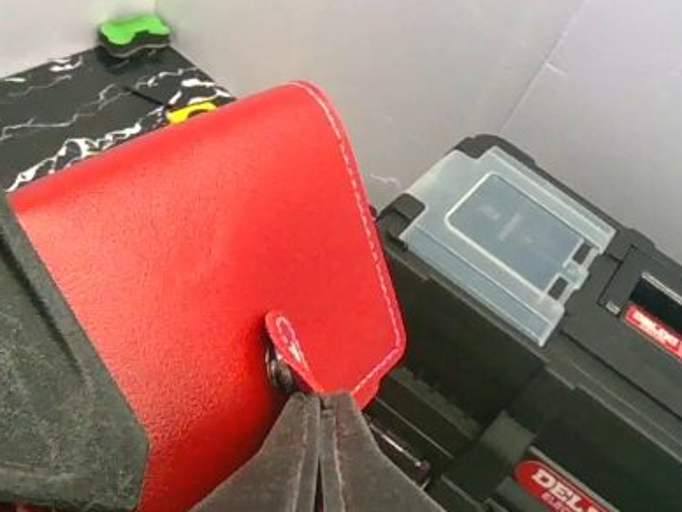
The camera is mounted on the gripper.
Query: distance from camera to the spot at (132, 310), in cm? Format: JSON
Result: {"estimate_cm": 12.5}
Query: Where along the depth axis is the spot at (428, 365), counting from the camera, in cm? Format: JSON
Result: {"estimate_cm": 45.6}
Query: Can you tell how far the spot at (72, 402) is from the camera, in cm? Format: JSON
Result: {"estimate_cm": 10.7}
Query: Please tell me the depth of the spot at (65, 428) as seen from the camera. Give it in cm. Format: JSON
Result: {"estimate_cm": 10.5}
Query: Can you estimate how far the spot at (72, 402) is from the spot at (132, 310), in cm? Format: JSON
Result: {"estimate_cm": 2.2}
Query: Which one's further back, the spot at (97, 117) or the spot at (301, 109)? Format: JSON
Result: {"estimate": "spot at (97, 117)"}
